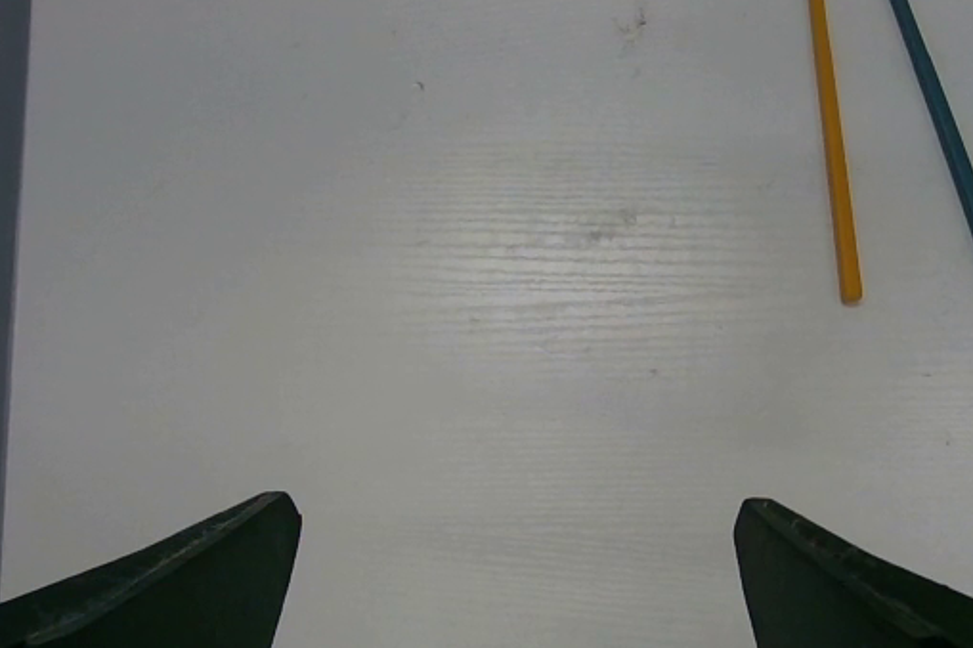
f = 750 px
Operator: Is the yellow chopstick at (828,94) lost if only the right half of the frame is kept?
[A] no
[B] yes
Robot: A
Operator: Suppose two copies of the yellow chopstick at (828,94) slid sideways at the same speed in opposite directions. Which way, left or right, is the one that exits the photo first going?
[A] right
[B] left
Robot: A
